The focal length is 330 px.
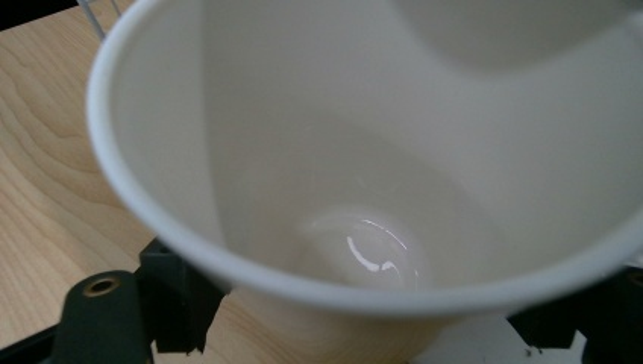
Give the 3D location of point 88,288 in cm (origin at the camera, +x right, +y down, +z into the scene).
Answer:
(-4.4, 2.0, 6.2)

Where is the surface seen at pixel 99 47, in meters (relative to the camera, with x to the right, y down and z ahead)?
(-0.230, -0.139, 0.339)

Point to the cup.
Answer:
[364,175]

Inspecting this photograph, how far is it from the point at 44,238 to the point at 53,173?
5.7 cm

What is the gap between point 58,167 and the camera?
244 mm

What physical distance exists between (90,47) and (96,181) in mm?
191

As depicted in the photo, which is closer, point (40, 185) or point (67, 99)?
point (40, 185)

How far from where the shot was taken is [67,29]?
1.184 ft

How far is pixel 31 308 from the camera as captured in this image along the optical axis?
0.599ft

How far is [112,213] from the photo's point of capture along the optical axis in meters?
0.219

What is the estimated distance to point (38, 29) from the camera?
1.186 ft

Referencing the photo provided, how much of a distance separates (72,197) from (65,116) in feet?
0.311

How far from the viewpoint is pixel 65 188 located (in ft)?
0.759

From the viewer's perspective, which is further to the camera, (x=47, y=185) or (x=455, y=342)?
(x=47, y=185)

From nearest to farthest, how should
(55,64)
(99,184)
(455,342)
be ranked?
(455,342), (99,184), (55,64)

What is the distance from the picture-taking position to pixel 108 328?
52 millimetres

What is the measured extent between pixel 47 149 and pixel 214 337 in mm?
207

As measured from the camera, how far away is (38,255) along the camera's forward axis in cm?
20.2
